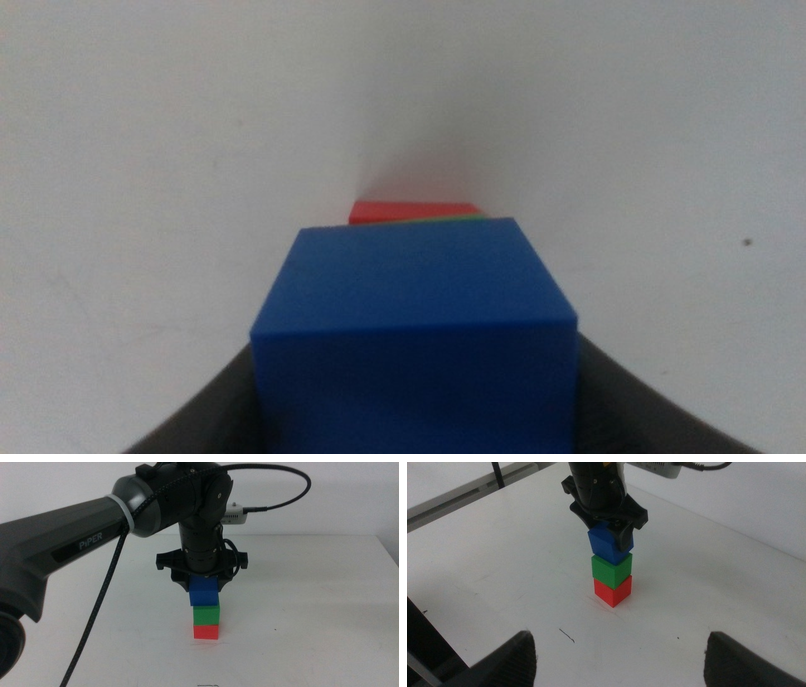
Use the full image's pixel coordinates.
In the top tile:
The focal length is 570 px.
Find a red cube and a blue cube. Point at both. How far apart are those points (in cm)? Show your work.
Red cube: at (413, 211), depth ≈ 24.4 cm
Blue cube: at (416, 329), depth ≈ 9.9 cm
Difference in the image plane ≈ 2.5 cm
Depth difference = 24.4 - 9.9 = 14.5 cm
Total distance = √(difference in the image plane² + depth difference²) = √(2.5² + 14.5²) = 14.7 cm
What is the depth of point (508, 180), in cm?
25.1
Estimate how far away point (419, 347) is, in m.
0.099
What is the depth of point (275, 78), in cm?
23.6
